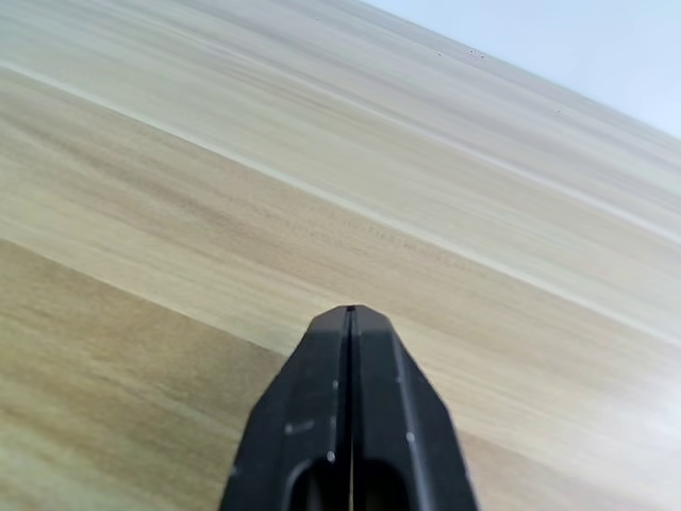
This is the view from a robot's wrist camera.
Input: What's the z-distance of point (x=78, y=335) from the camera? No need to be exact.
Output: approximately 10 centimetres
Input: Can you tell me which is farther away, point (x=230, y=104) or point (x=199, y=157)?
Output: point (x=230, y=104)
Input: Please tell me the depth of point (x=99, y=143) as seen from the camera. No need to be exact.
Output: approximately 15 centimetres
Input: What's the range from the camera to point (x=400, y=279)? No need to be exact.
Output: approximately 15 centimetres
